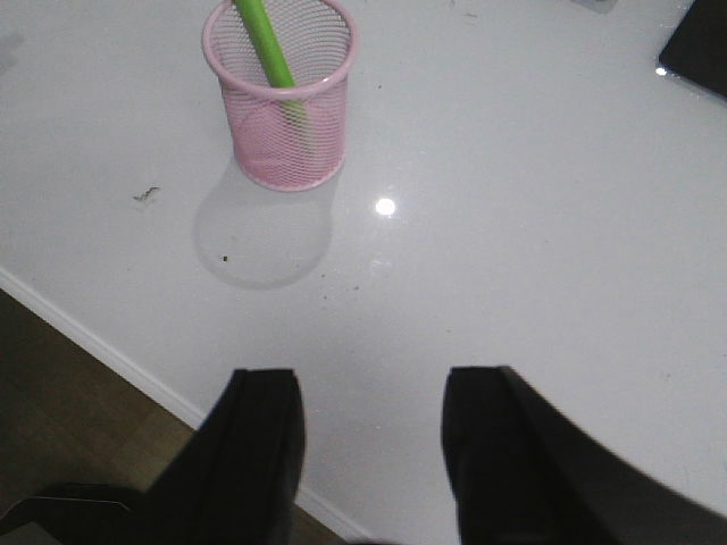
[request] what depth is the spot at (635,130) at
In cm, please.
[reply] 43.9 centimeters
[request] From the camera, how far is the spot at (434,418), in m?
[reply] 0.329 meters
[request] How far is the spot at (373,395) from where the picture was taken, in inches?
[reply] 13.1 inches
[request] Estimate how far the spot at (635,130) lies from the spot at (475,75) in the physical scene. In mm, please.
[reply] 131 millimeters
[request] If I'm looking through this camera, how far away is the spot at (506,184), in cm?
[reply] 40.8 centimeters
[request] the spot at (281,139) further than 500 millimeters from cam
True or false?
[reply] false
